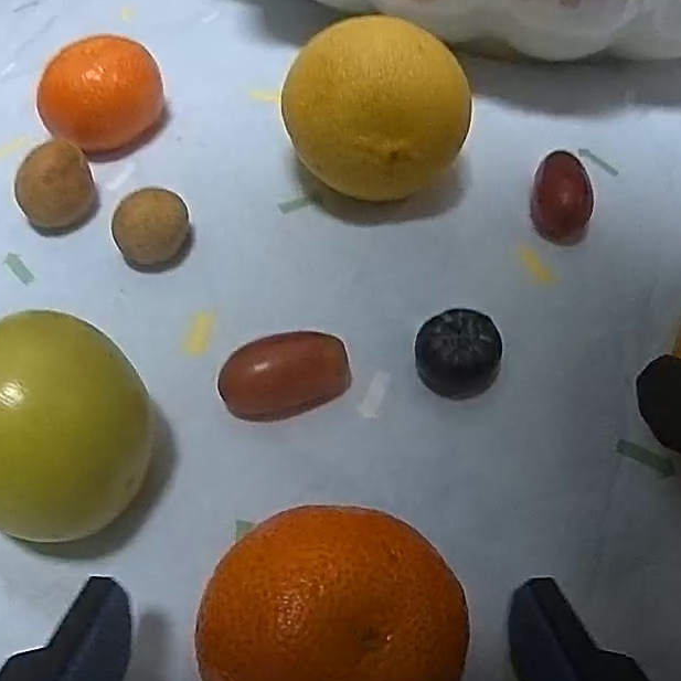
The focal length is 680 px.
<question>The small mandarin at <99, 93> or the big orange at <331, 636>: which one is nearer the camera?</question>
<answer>big orange</answer>
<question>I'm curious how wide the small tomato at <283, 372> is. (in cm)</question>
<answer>1.9</answer>
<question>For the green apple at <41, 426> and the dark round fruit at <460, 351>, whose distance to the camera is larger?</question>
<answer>dark round fruit</answer>
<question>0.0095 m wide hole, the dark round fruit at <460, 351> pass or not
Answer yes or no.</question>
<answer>No.</answer>
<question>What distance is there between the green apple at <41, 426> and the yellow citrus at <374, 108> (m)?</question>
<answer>0.113</answer>
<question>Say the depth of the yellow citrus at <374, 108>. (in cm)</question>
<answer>16.1</answer>
